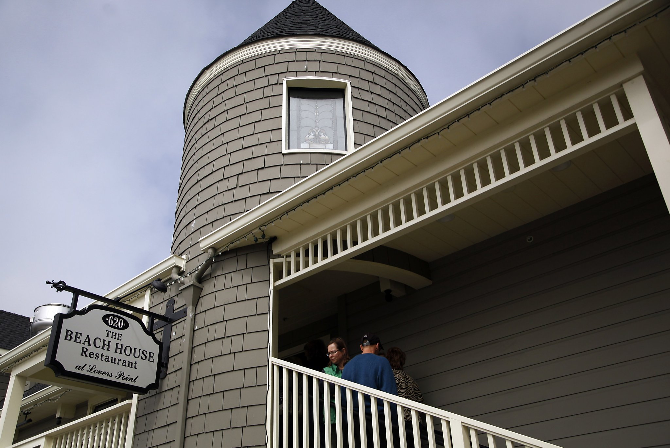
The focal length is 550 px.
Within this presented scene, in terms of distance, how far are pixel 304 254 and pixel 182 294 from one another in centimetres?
162

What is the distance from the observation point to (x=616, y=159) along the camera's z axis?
4.57 m

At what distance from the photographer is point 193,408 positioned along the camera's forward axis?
533 cm

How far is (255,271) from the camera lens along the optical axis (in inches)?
222

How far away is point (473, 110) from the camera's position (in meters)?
4.01

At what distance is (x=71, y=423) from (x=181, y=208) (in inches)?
115

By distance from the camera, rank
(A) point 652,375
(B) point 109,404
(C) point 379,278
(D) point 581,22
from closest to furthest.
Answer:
(D) point 581,22
(A) point 652,375
(C) point 379,278
(B) point 109,404

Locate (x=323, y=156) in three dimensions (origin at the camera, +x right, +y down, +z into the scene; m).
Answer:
(-0.14, -0.82, 6.64)

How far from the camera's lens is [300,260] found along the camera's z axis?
5.33 m

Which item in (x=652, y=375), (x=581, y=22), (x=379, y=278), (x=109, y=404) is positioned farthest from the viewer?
(x=109, y=404)

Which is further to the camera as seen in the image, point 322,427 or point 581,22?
point 322,427

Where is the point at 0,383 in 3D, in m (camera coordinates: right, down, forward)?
(-7.24, 3.45, 11.94)

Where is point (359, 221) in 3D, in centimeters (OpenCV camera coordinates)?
(21, -2, 486)

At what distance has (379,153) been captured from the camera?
14.7 ft

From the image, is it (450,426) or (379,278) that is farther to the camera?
(379,278)

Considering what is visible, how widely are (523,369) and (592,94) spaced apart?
95.6 inches

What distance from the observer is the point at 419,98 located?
866cm

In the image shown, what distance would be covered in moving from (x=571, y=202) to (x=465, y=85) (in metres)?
1.82

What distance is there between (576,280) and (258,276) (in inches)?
117

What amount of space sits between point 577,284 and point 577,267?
0.16 m

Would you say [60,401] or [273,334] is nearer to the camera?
[273,334]

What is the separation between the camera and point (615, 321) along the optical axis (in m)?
4.46

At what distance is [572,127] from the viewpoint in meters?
4.21
